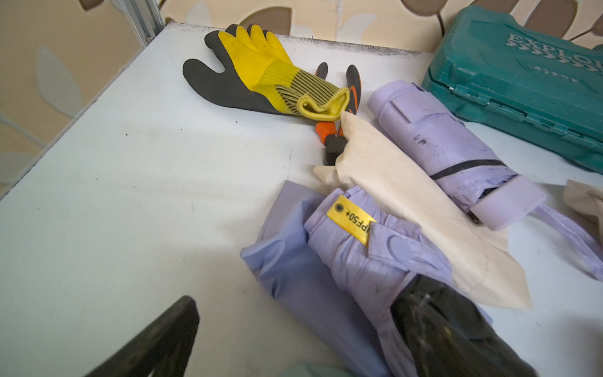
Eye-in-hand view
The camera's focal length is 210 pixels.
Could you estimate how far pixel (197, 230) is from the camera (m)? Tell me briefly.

Pixel (197, 230) is at a depth of 0.162 m.

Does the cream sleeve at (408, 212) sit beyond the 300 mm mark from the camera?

no

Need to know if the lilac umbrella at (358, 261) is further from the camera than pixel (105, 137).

no

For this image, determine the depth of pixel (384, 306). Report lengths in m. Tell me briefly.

The distance from the camera to pixel (384, 306) is 0.097 m.

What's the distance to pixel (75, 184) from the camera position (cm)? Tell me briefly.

Pixel (75, 184) appears at a camera distance of 17.8 cm.

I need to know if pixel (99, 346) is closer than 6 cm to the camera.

no

